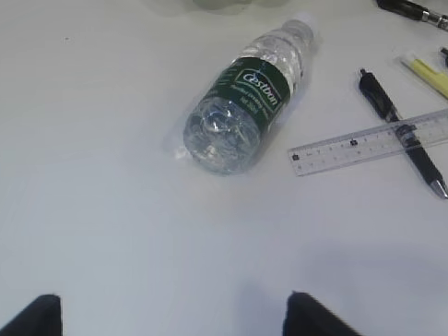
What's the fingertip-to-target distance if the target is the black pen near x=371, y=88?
About 15.0 in.
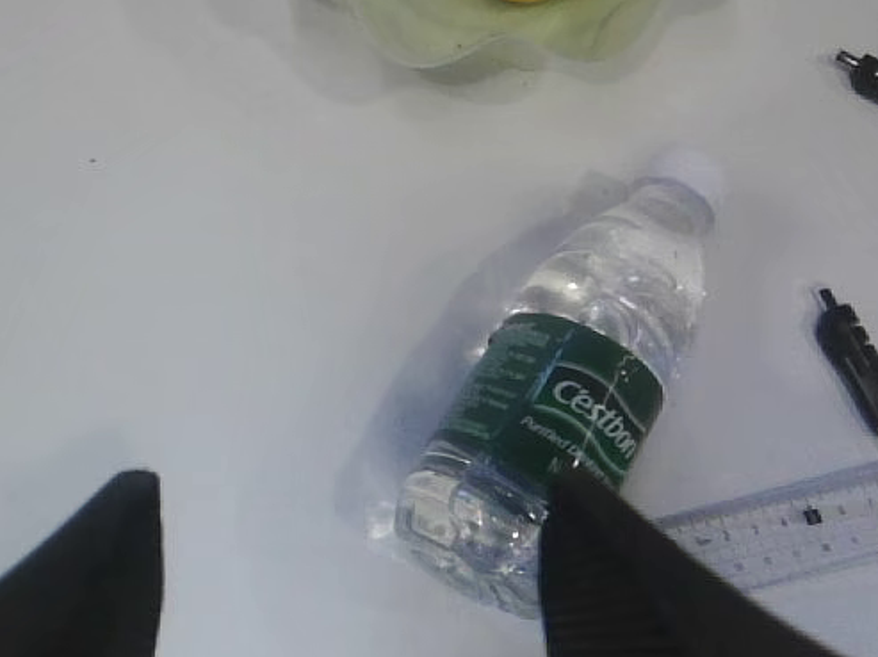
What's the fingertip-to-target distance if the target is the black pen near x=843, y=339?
About 11.2 in.
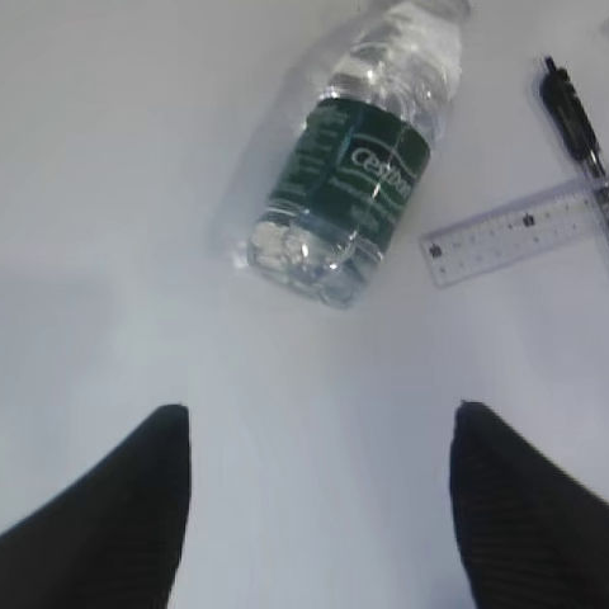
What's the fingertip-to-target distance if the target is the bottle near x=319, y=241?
About 6.0 in.
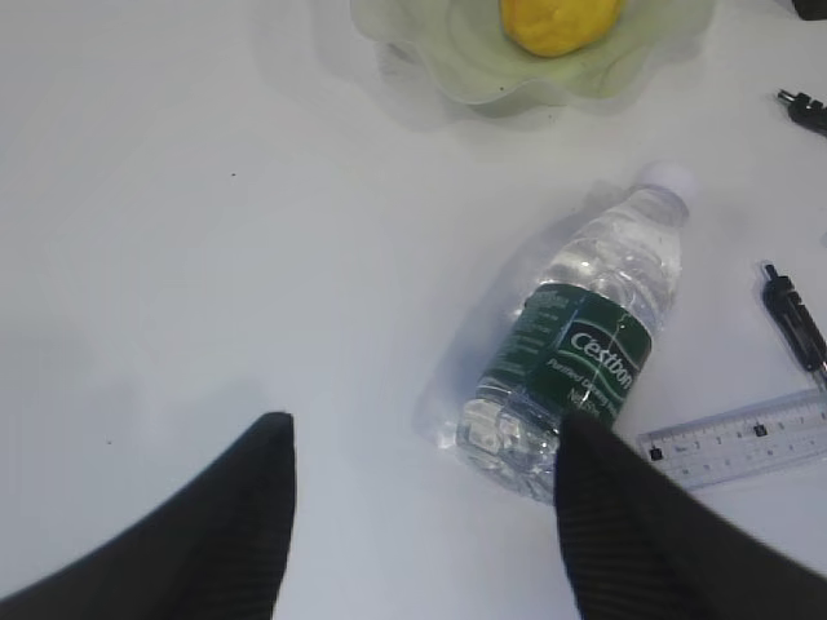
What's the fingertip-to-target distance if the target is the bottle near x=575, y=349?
About 6.5 in.
